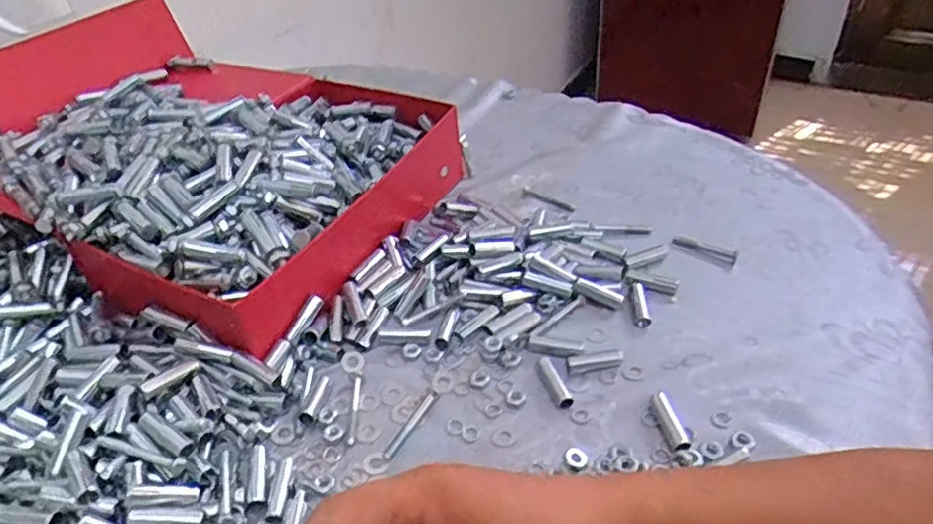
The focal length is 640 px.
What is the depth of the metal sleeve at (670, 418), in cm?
41.2
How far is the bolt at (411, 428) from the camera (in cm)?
43.0
